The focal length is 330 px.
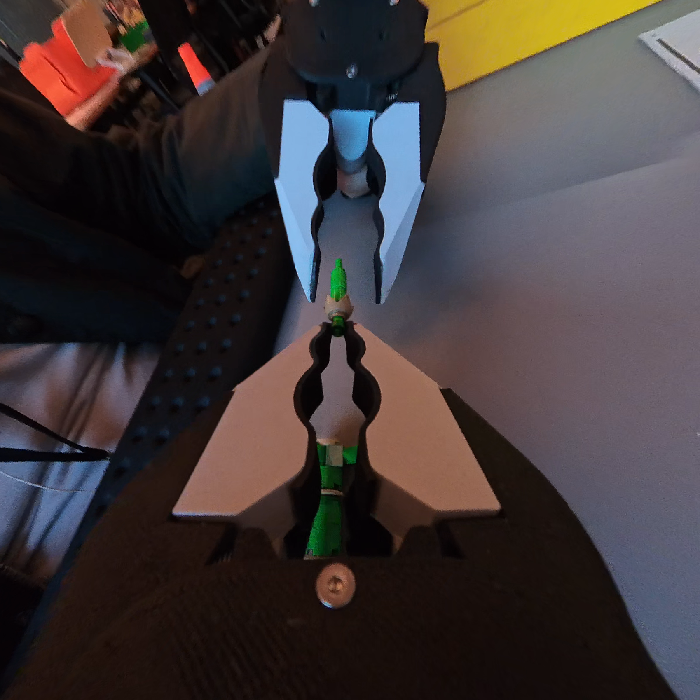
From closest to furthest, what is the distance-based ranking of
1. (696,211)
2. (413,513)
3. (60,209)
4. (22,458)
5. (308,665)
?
(308,665), (413,513), (696,211), (22,458), (60,209)

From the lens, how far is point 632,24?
24.9 cm

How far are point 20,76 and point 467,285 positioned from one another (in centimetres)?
336.7

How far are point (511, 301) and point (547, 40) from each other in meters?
0.247

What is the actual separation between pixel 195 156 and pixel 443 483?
338 millimetres

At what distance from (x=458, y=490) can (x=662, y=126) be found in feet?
0.825

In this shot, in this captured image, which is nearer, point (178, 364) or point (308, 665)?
point (308, 665)

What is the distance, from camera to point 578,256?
17.5 cm

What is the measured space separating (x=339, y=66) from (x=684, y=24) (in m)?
0.240

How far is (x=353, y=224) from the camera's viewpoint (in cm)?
26.9

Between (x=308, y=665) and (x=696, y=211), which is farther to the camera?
(x=696, y=211)

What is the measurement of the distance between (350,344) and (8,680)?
9.63 inches

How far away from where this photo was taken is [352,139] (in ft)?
0.668

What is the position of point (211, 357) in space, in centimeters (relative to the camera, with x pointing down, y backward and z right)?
(0.5, -22.3, -9.5)

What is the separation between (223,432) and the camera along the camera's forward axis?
0.081 metres

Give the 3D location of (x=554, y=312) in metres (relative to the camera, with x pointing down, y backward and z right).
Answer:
(-0.018, -0.165, 0.099)

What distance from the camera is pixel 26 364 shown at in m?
0.252

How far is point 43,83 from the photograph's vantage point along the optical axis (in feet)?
6.384

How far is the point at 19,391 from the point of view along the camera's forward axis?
0.804 feet

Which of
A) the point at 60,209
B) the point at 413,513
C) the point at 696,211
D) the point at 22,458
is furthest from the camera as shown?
the point at 60,209

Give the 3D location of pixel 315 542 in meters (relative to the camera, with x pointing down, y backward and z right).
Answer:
(0.083, -0.140, -0.015)

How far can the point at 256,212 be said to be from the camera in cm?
30.2

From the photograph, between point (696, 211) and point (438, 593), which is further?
point (696, 211)
